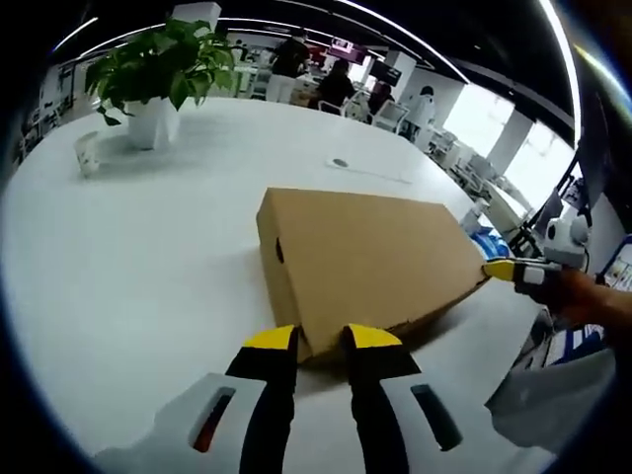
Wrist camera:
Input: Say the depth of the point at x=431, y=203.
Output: 10.4 inches.
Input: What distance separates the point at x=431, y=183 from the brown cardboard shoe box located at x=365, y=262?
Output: 25.8 inches.
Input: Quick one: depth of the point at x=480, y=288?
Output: 13.6 inches.
